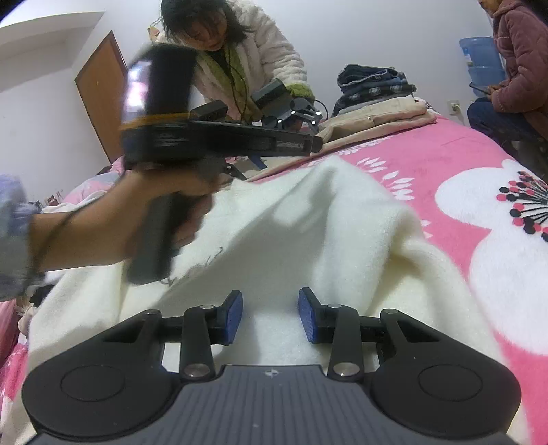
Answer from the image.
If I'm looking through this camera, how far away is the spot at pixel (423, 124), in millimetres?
Roughly 361 millimetres
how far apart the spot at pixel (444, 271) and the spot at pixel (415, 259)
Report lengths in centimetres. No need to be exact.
Roughly 2 centimetres
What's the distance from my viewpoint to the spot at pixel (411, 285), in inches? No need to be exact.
Roughly 5 inches
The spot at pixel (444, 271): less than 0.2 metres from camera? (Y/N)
Y
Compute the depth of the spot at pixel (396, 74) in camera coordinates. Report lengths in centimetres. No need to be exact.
Roughly 52 centimetres
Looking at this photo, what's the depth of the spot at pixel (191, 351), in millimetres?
Roughly 63 millimetres
